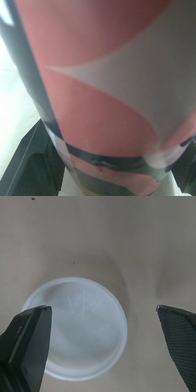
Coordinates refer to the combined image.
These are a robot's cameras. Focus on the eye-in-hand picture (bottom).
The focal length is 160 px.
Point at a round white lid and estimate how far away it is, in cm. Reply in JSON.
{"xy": [76, 331], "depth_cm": 11.0}
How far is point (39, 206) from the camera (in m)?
0.103
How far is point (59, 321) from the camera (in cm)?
10.9
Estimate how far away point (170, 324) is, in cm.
8.6
